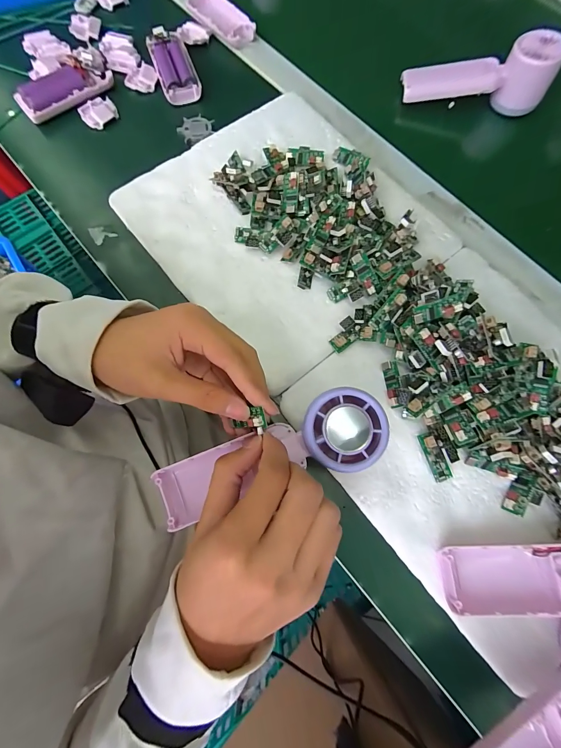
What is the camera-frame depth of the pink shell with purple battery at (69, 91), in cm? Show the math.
Edge pixels: (23, 111), (109, 71)
Physical size across the line of sight ≈ 10.9 cm
Size in pixels = √((109 − 23)² + (111 − 71)²) = 95 px
Focal length ≈ 310 px
Distance from the camera = focal length × physical size / size in pixels = 310 × 10.9 / 95 = 35.6 cm
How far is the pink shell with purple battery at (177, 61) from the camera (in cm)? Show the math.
Edge pixels: (157, 27), (188, 104)
Physical size across the line of sight ≈ 10.0 cm
Size in pixels = √((188 − 157)² + (104 − 27)²) = 83 px
Distance from the camera = focal length × physical size / size in pixels = 310 × 10.0 / 83 = 37.3 cm
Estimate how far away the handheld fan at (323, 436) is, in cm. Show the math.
Edge pixels: (159, 490), (386, 415)
Physical size across the line of sight ≈ 16.8 cm
Size in pixels = √((386 − 159)² + (490 − 415)²) = 239 px
Distance from the camera = focal length × physical size / size in pixels = 310 × 16.8 / 239 = 21.8 cm
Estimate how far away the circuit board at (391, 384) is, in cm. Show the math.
Edge pixels: (388, 361), (398, 408)
Physical size across the line of sight ≈ 4.0 cm
Size in pixels = √((398 − 388)² + (408 − 361)²) = 48 px
Distance from the camera = focal length × physical size / size in pixels = 310 × 4.0 / 48 = 25.8 cm
